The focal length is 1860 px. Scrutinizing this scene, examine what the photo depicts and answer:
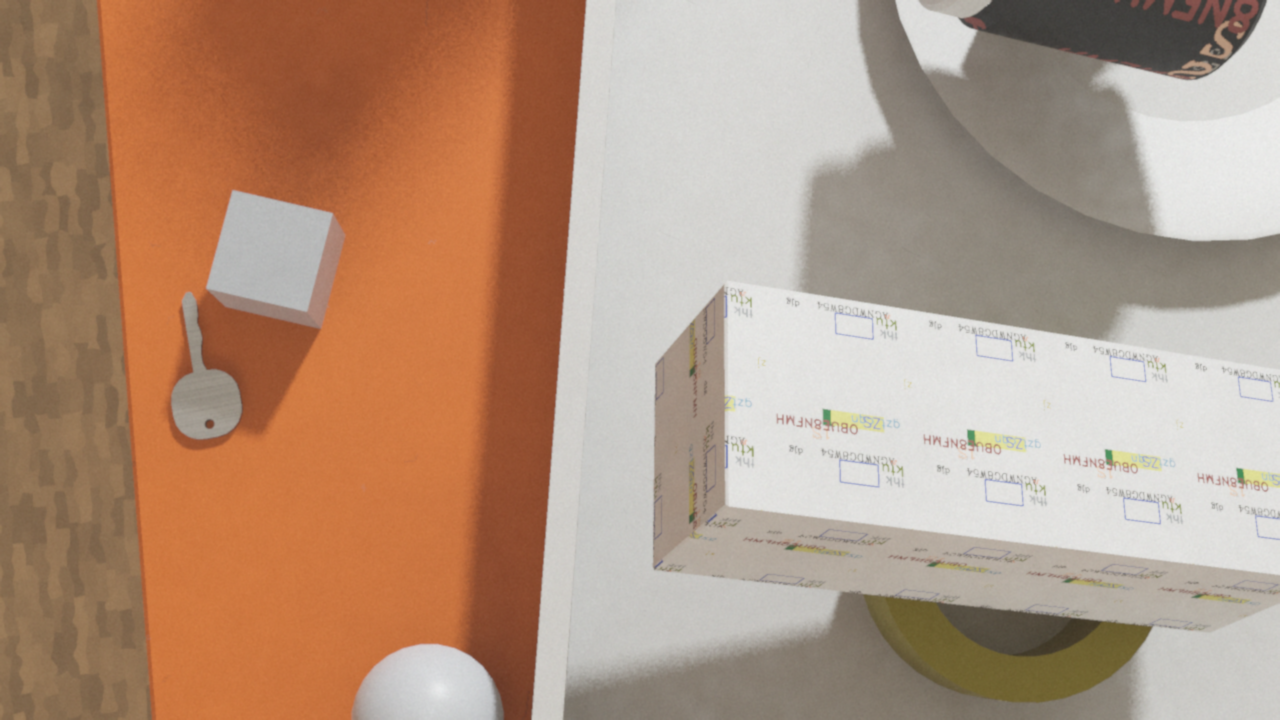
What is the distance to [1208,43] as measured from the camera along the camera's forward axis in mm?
675

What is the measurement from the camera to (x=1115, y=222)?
2.412 ft

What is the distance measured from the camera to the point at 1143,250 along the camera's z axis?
0.76 meters

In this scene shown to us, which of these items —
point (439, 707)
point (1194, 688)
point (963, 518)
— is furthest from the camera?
point (1194, 688)

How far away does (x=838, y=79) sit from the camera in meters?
0.76

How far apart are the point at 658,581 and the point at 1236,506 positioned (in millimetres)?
226

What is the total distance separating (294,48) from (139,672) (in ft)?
2.33

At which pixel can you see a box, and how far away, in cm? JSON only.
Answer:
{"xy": [964, 463], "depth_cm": 58.8}

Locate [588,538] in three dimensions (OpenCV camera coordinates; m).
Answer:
(-0.020, 0.070, 0.732)

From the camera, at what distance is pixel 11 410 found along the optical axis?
136.2 centimetres

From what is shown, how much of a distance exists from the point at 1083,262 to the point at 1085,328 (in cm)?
2.7

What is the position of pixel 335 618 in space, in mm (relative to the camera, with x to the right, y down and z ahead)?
(-119, 101, 727)

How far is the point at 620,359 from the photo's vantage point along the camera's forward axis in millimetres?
743

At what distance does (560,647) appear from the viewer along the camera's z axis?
2.147 feet

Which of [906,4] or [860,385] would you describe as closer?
[860,385]

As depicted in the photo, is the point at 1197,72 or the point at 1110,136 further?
the point at 1110,136

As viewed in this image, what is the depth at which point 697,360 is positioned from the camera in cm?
60.1

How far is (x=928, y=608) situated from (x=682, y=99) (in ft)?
0.76
